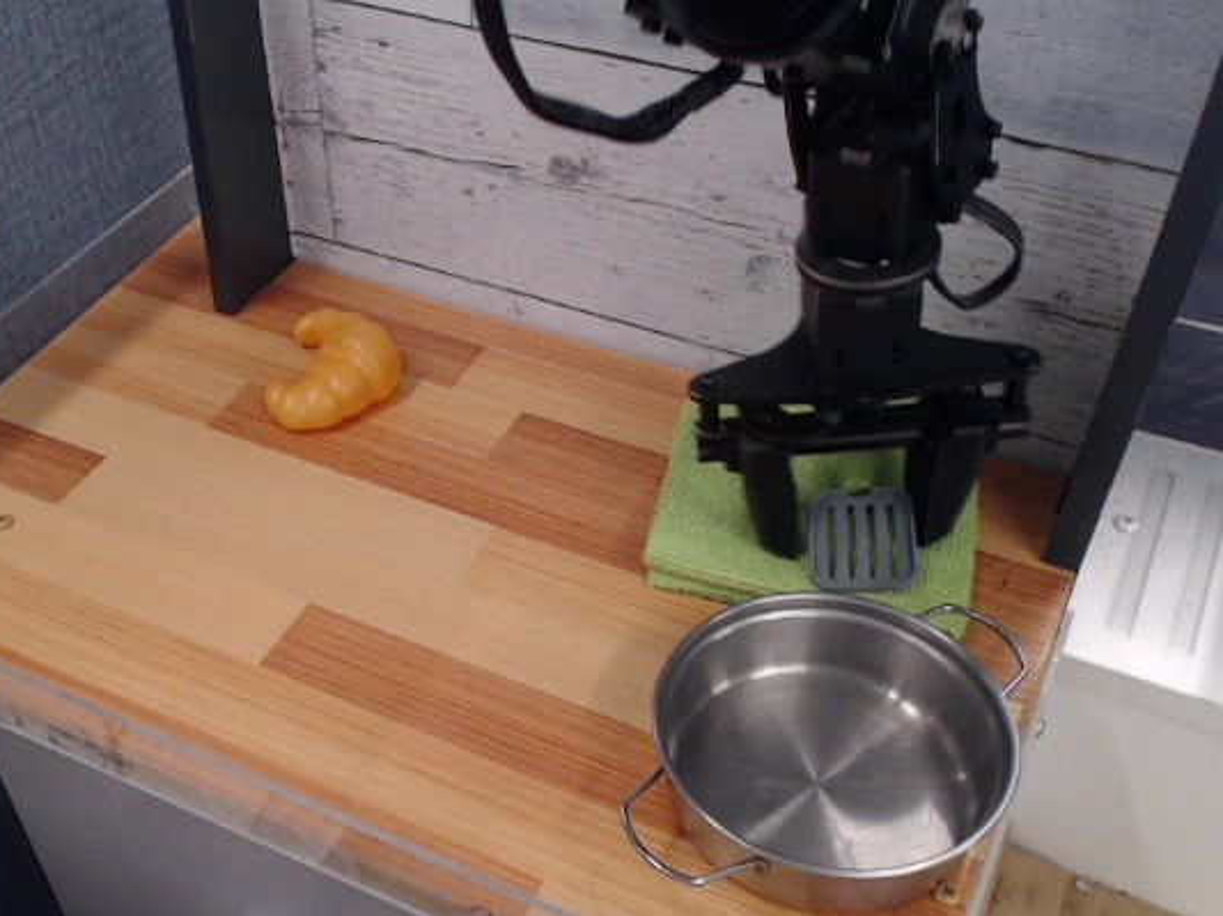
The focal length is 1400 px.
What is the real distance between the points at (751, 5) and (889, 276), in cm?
12.2
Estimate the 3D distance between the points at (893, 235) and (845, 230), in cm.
1.4
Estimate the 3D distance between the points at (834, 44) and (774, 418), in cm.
14.5
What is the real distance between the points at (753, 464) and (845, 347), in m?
0.048
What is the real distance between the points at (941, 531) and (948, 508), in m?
0.011
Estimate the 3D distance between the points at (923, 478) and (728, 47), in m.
0.214
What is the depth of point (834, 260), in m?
0.392
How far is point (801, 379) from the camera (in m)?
0.428
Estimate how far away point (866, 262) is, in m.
0.387
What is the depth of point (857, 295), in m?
0.385
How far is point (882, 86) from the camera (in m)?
0.327
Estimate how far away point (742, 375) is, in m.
0.433
